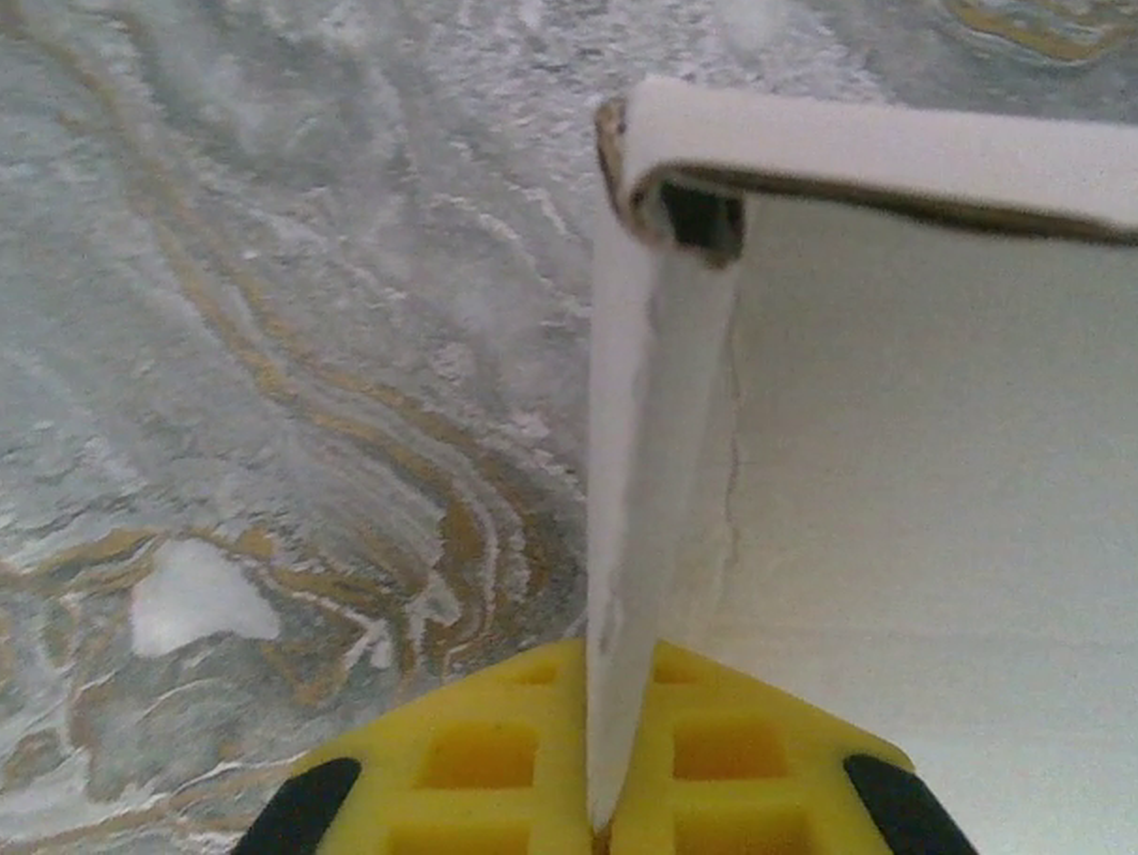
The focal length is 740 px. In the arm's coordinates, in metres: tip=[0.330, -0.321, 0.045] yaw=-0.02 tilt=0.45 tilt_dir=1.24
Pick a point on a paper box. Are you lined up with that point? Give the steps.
Paper box: at (885, 333)
Going straight down, the gripper lands at: (574, 617)
Gap right in the picture ≈ 0.048 m
Gap up in the picture ≈ 0.045 m
Picture right, in the arm's axes = (cos(yaw), sin(yaw)) = (cos(-0.02), sin(-0.02)) = (1.000, -0.020)
Picture up, in the arm's axes = (-sin(yaw), cos(yaw)) = (0.020, 1.000)
Move = gap right × picture right + gap up × picture up = 0.048 × (1.000, -0.020) + 0.045 × (0.020, 1.000) = (0.049, 0.044) m
Target = tip + move = (0.330, -0.321) + (0.049, 0.044) = (0.379, -0.277) m
Distance to move = √(0.049² + 0.044²) = 0.066 m
Lined up (within 0.02 m)? 0.066 ≥ 0.02, so no
